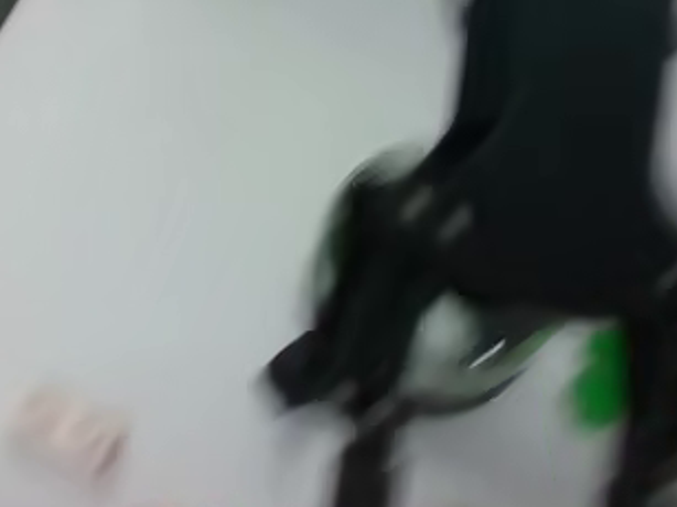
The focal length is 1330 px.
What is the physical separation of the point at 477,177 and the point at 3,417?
0.178 m

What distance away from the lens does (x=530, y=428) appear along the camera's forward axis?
0.421 metres

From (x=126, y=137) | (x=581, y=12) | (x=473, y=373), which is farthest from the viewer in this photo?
(x=126, y=137)

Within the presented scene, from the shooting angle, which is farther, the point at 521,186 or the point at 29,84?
the point at 29,84

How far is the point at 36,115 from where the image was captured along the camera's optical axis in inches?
17.23

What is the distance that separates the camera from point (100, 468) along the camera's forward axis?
39.1 cm

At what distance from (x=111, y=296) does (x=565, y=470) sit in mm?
149

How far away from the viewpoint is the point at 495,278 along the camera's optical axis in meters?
0.293

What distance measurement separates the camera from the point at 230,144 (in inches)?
17.52

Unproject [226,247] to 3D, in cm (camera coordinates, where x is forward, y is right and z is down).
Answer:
(42.9, -3.6, -0.2)

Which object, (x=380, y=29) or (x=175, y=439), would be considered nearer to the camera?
(x=175, y=439)

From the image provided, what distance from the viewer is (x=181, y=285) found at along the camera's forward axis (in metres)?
0.421

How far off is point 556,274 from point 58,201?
0.191 metres

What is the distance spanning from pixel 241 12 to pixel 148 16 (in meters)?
0.033

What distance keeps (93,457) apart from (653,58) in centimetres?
20.0

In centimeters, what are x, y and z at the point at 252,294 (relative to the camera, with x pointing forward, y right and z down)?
(42.3, -2.7, 1.3)

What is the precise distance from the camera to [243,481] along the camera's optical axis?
39.8cm

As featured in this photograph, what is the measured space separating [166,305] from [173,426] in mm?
39

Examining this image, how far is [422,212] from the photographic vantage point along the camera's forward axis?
0.944ft

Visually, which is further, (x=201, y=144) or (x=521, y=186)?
(x=201, y=144)

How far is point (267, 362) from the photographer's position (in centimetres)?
38.9

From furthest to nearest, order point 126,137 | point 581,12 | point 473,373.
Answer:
point 126,137, point 473,373, point 581,12

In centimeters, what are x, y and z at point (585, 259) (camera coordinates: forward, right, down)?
(29.4, 5.4, 0.1)
